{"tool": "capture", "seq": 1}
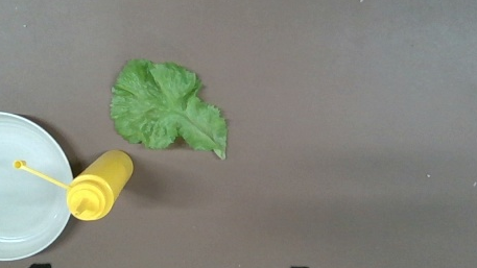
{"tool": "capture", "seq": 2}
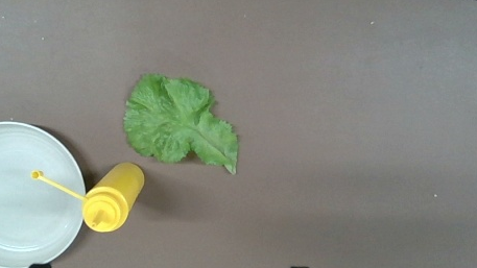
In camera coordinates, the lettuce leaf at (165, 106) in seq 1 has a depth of 20.6 inches.
